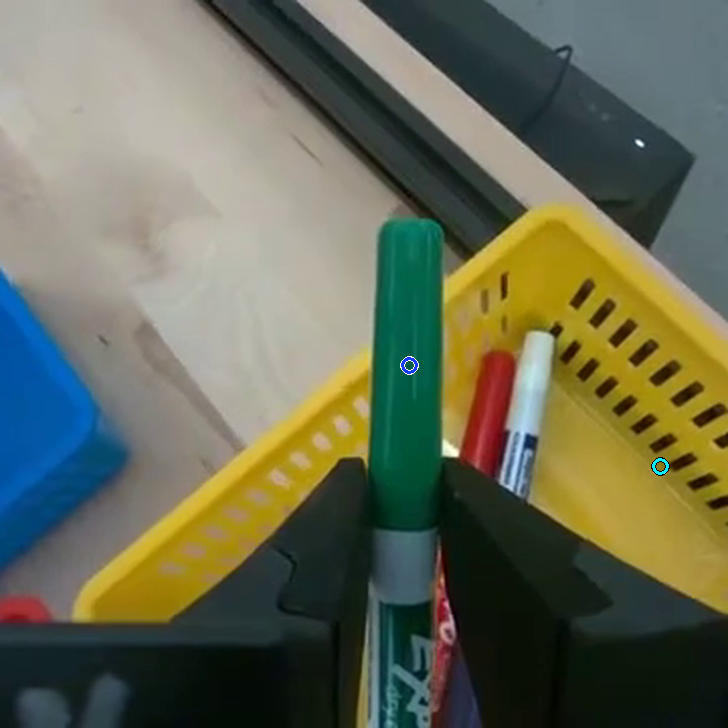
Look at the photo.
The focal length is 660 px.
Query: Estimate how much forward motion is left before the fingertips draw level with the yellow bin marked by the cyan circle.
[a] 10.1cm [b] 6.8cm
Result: b
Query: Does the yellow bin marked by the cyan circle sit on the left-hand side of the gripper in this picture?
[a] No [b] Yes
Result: a
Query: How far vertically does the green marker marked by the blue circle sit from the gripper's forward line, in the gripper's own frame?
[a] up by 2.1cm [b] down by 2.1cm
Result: a
